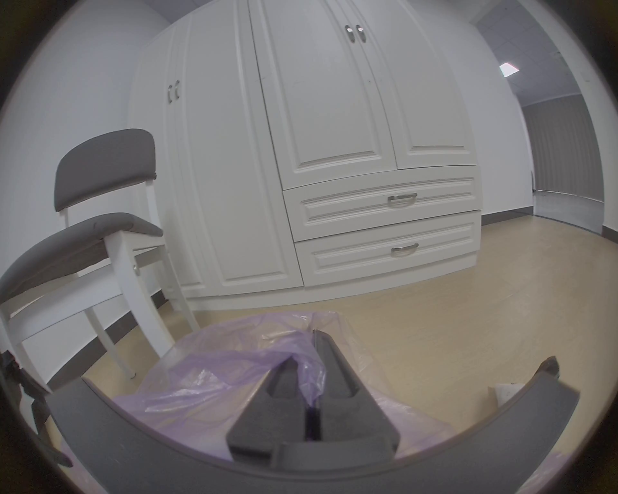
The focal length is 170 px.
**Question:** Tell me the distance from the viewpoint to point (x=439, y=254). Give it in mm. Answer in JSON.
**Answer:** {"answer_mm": 564}

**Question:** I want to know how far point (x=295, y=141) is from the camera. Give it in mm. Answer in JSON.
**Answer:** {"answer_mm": 496}

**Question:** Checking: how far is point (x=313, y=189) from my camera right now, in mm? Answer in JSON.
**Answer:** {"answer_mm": 530}

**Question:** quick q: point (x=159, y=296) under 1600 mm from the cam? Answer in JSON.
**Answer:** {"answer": true}

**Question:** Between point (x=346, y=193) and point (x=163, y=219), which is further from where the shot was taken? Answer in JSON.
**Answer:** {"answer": "point (x=163, y=219)"}

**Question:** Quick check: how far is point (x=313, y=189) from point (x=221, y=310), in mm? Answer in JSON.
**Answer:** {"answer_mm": 685}

